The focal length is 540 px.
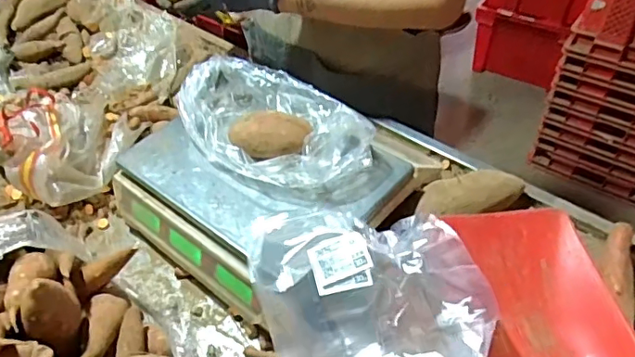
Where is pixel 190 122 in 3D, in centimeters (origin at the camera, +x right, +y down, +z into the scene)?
(-16.4, -7.2, 69.3)

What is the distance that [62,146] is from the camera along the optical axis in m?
0.751

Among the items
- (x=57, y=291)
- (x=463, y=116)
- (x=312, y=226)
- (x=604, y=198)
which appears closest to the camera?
(x=57, y=291)

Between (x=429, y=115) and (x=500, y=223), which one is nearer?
(x=500, y=223)

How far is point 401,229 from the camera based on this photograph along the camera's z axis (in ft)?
2.033

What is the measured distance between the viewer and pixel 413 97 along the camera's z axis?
0.921m

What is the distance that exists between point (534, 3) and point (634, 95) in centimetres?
61.8

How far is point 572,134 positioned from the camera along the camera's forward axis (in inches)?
72.93

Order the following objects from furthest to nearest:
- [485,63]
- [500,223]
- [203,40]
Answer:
[485,63] → [203,40] → [500,223]

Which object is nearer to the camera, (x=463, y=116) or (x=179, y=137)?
(x=179, y=137)

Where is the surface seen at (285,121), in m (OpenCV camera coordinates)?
(-0.040, -0.070, 0.677)

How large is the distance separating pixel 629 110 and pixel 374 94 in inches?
44.81

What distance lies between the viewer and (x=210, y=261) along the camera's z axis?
63.8 cm

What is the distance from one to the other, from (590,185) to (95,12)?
5.392 feet

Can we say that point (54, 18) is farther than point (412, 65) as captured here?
Yes

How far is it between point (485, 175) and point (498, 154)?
56.90 inches

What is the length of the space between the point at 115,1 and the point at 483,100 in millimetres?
1690

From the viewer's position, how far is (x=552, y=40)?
210.4 centimetres

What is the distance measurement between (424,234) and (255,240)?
0.588ft

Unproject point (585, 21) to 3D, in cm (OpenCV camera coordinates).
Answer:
(78.9, -46.3, 166.1)

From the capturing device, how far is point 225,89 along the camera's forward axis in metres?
0.756

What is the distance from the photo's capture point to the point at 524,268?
0.635m

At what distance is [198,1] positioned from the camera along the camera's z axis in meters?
0.780
